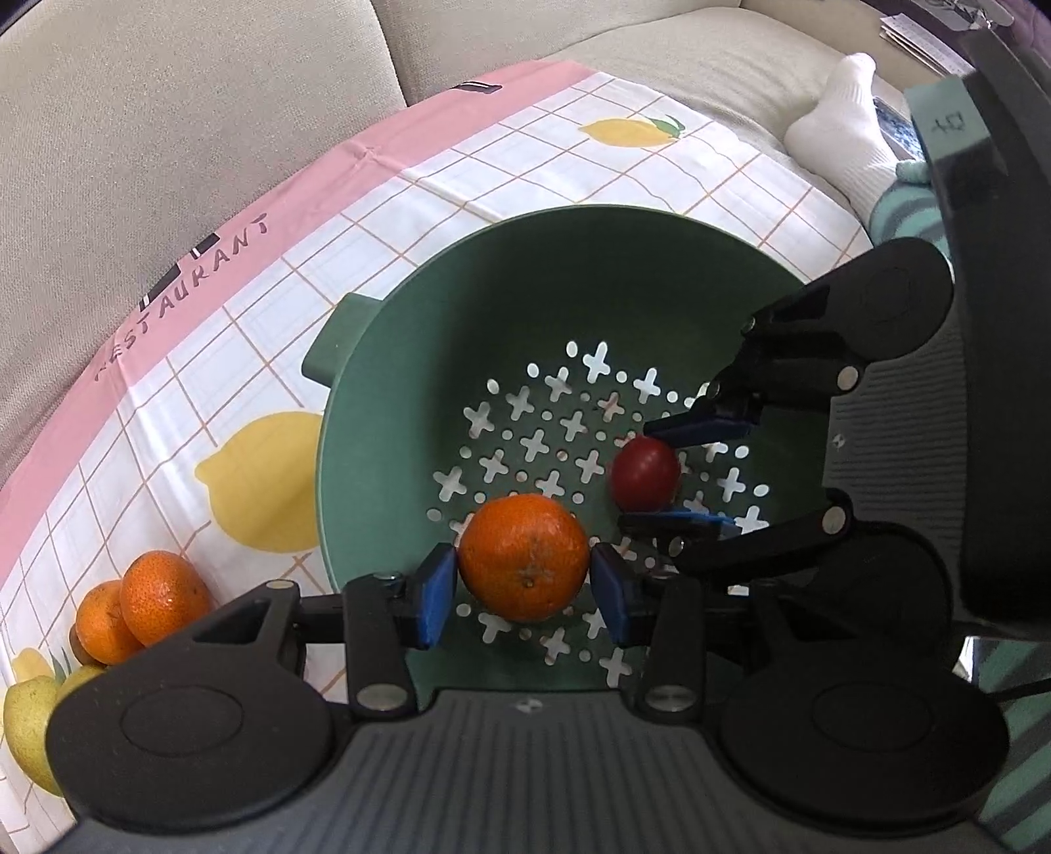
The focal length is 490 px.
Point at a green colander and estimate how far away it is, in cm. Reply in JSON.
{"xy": [591, 276], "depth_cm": 20.0}
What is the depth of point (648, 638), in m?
0.101
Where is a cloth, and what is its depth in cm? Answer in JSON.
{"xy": [459, 171], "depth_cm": 30.2}
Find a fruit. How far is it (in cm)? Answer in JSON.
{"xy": [644, 473], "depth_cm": 19.7}
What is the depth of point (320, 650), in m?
0.186
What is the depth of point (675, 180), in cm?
29.9
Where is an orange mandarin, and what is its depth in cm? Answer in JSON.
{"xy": [523, 558], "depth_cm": 14.1}
